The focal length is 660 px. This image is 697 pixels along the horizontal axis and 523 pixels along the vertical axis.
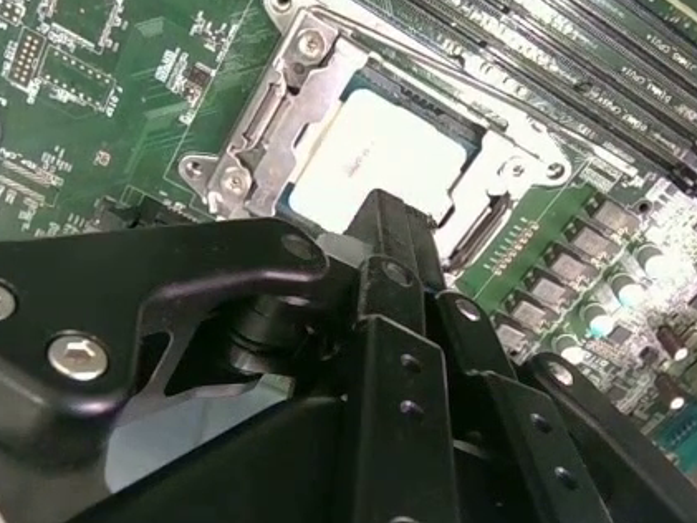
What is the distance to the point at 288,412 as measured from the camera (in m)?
0.086

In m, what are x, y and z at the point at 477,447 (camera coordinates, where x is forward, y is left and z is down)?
(0.097, -0.019, 0.028)

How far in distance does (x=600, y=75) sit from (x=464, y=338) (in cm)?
10.7

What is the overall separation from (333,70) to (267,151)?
3.1 centimetres

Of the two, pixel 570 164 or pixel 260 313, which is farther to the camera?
pixel 570 164

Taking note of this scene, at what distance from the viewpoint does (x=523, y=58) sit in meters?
0.184

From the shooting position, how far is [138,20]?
18.1 centimetres

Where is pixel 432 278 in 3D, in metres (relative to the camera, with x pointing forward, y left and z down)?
(0.138, -0.018, 0.004)

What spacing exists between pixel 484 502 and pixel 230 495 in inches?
1.39

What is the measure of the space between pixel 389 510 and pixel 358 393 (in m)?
0.021

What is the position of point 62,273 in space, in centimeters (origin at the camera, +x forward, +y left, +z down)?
(8.2, 3.6, 0.2)

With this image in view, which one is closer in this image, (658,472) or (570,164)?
(658,472)

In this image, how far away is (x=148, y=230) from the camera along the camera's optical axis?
0.098 meters

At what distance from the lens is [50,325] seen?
7.4 centimetres

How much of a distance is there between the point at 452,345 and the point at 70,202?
0.144 m

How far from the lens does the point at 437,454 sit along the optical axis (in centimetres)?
8.0

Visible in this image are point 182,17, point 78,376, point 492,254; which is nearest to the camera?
point 78,376

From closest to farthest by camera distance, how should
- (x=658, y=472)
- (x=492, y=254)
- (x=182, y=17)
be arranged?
(x=658, y=472) → (x=182, y=17) → (x=492, y=254)

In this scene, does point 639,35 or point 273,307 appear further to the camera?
point 639,35

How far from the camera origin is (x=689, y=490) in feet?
0.341

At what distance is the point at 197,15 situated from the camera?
180 mm

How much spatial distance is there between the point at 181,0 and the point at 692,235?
17.3cm

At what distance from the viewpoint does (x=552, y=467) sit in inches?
3.44
